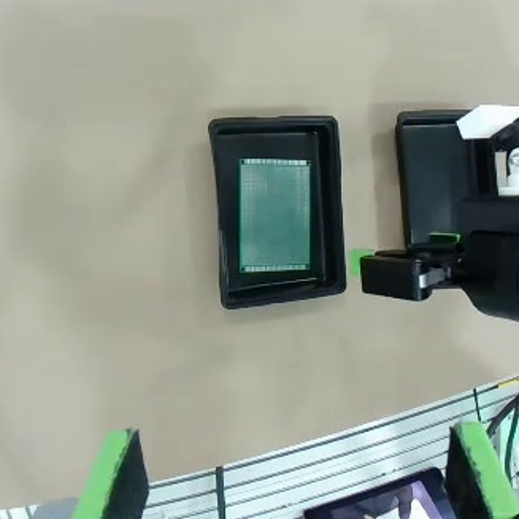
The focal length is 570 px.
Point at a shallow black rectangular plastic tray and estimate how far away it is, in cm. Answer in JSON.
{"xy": [300, 137], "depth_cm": 60.7}
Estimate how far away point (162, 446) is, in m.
0.598
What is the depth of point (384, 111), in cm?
64.0
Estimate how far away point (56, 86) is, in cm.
51.2
